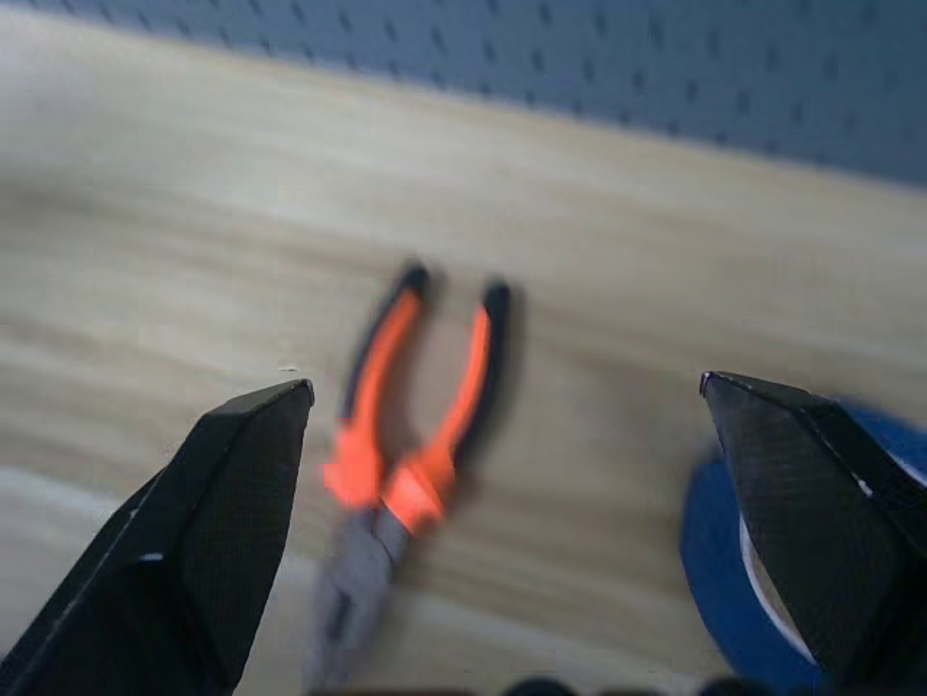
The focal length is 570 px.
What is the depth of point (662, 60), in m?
0.255
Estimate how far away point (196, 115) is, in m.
0.281
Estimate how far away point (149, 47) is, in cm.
30.1
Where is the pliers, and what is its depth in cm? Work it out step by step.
Position in the image: (391, 511)
Edges: (330, 462), (446, 501)
Span in the image = √((446 − 330)² + (501 − 462)²) = 122 px
True span ≈ 4.2 cm
Distance = focal length × true span / span in the image = 570 × 4.2 / 122 = 19.6 cm
